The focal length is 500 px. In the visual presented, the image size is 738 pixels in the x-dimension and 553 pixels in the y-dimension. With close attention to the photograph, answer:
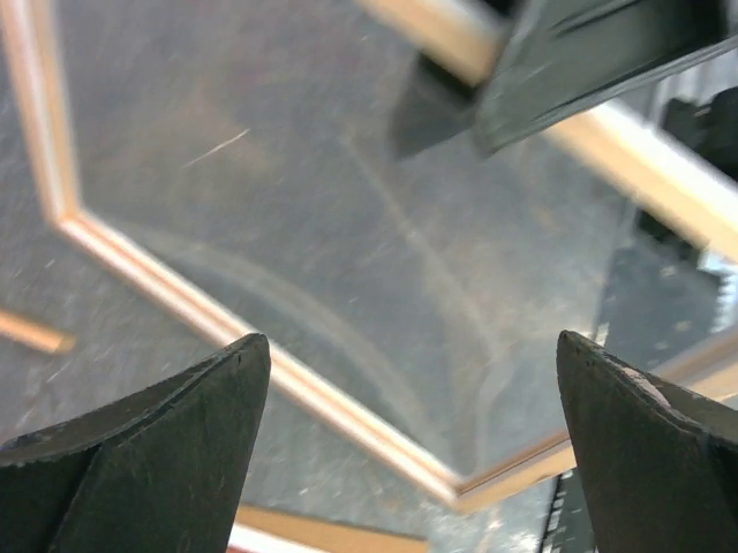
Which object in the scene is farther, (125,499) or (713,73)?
(713,73)

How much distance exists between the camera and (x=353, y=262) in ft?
1.51

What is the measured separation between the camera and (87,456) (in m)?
0.07

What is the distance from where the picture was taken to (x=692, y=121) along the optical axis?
0.40 m

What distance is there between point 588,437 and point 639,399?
0.03 m

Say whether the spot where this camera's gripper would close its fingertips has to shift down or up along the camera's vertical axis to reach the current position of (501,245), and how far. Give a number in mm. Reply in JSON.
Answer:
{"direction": "up", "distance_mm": 48}

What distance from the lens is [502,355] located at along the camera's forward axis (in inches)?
17.75

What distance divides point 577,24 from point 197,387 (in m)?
0.14

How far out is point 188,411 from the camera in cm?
9.9

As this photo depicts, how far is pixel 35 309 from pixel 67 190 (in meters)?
0.10

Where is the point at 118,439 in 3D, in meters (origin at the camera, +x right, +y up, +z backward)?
(-0.037, -0.024, -0.078)

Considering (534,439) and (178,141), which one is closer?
(534,439)

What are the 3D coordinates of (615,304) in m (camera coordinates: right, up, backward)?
(0.237, -0.027, -0.459)

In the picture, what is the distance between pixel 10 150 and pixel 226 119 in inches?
7.36

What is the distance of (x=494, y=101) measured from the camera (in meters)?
0.14

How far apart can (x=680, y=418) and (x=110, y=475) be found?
8.8 cm

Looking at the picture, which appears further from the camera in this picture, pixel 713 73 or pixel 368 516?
pixel 713 73

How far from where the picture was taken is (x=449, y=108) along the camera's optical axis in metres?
0.21

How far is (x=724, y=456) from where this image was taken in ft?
0.20

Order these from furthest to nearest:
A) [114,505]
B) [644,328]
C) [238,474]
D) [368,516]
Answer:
[644,328] → [368,516] → [238,474] → [114,505]

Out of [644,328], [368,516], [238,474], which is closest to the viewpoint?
[238,474]

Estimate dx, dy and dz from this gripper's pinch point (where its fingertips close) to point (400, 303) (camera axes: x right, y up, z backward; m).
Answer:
(0.018, -0.006, -0.308)

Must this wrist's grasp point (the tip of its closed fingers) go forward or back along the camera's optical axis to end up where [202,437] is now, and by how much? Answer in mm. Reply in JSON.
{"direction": "back", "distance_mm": 45}

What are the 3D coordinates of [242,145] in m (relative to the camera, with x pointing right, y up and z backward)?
(-0.116, 0.121, -0.475)

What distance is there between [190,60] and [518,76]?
1.418 feet

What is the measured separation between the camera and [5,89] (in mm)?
477

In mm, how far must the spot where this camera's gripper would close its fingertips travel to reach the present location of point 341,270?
314
